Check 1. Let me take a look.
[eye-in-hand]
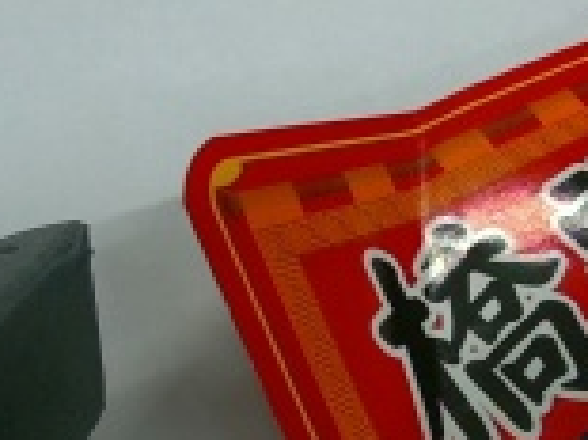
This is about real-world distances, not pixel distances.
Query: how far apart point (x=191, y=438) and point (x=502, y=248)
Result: 5.0 centimeters.
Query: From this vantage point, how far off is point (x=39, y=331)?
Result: 8.5 centimeters.
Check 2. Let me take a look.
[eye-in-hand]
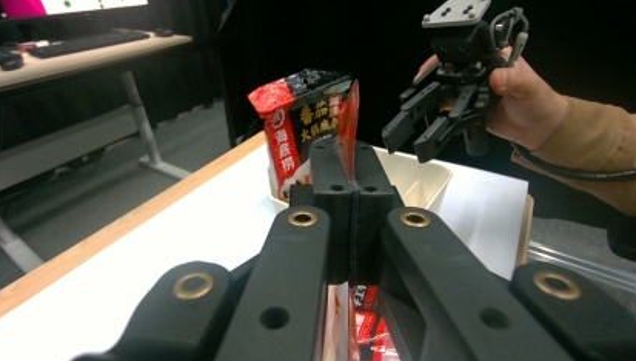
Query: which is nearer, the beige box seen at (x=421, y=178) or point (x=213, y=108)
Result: The beige box seen at (x=421, y=178).
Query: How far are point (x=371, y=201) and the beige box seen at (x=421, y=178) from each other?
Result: 42.1 centimeters.
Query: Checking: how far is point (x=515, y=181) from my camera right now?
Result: 58.3 centimeters.
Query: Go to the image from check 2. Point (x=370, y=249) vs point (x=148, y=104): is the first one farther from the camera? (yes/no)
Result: No.
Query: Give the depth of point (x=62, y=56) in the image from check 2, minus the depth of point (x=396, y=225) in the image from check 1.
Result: 111.3 centimeters.
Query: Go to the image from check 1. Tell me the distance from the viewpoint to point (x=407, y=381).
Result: 10.2 centimeters.
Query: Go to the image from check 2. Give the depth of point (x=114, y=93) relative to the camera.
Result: 204.8 centimeters.
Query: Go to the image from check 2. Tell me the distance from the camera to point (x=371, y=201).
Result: 8.5 centimeters.
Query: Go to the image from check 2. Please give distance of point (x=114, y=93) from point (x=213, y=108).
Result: 82.0 centimeters.
